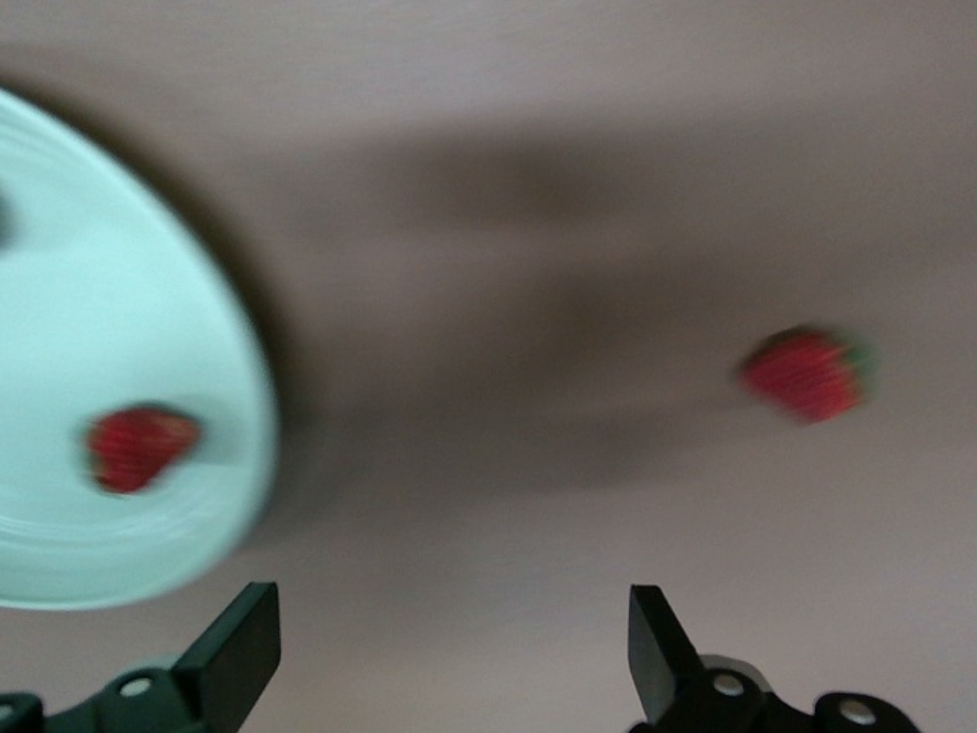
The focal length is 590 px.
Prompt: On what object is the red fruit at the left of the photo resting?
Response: On the pale green plate.

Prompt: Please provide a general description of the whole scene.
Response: A pale green plate holding a strawberry is partly visible at the left, and another strawberry lies on the plain greyish-brown surface to the right. Two black gripper fingers with metal fasteners appear along the bottom edge. The image is somewhat blurred, and soft shadows fall across the surface.

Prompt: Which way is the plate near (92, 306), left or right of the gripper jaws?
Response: left

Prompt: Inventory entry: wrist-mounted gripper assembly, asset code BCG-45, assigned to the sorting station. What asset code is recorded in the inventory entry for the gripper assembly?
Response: BCG-45

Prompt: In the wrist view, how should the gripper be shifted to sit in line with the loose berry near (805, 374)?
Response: 4.7 inches to the right; 2.3 inches up

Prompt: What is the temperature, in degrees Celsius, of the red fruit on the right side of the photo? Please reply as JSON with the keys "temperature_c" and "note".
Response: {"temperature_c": null, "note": "The temperature of the fruit cannot be determined from a photo."}

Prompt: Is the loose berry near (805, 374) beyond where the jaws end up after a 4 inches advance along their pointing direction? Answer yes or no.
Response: no

